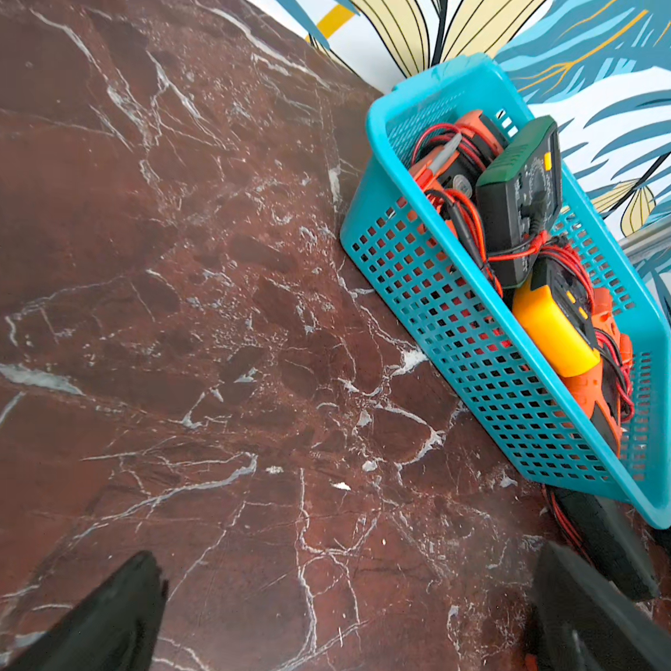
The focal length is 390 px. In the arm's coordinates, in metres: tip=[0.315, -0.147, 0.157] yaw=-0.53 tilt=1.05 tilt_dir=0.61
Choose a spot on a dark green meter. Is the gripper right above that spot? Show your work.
Dark green meter: at (519, 195)
Going straight down, the gripper lands at: (184, 551)
Error right in the image ~ 0.149 m
Error up in the image ~ 0.204 m
Image right, in the arm's axes = (cos(yaw), sin(yaw)) = (cos(-0.53), sin(-0.53)) = (0.863, -0.506)
Image up, in the arm's axes = (-sin(yaw), cos(yaw)) = (0.506, 0.863)
Move = error right * image right + error up * image up = 0.149 * (0.863, -0.506) + 0.204 * (0.506, 0.863) = (0.232, 0.101) m
Goal = tip + move = (0.315, -0.147) + (0.232, 0.101) = (0.547, -0.046) m
Length of the move = sqrt(0.232**2 + 0.101**2) = 0.253 m
Lined up (within 0.02 m)? 0.253 >= 0.02, so no
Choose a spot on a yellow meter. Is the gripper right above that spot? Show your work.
Yellow meter: at (555, 334)
Going straight down, the gripper lands at: (184, 551)
Error right in the image ~ 0.207 m
Error up in the image ~ 0.131 m
Image right, in the arm's axes = (cos(yaw), sin(yaw)) = (cos(-0.53), sin(-0.53)) = (0.863, -0.506)
Image up, in the arm's axes = (-sin(yaw), cos(yaw)) = (0.506, 0.863)
Move = error right * image right + error up * image up = 0.207 * (0.863, -0.506) + 0.131 * (0.506, 0.863) = (0.245, 0.008) m
Goal = tip + move = (0.315, -0.147) + (0.245, 0.008) = (0.560, -0.139) m
Length of the move = sqrt(0.245**2 + 0.008**2) = 0.245 m
Lined up (within 0.02 m)? 0.245 >= 0.02, so no
